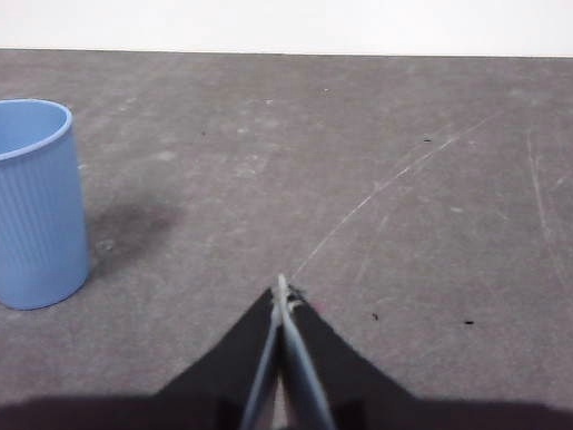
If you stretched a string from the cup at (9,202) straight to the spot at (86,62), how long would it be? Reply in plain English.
Measured point to point, the cup at (9,202) and the spot at (86,62) are 0.509m apart.
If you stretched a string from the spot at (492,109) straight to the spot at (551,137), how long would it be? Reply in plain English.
Measured point to point, the spot at (492,109) and the spot at (551,137) are 0.077m apart.
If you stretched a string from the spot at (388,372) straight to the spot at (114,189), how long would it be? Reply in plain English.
Measured point to point, the spot at (388,372) and the spot at (114,189) are 0.271m apart.
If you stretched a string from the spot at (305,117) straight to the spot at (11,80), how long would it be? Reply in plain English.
Measured point to point, the spot at (305,117) and the spot at (11,80) are 0.391m apart.
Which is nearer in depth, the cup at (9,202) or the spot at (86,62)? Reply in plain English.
In this photo, of the cup at (9,202) and the spot at (86,62), the one closer to the camera is the cup at (9,202).
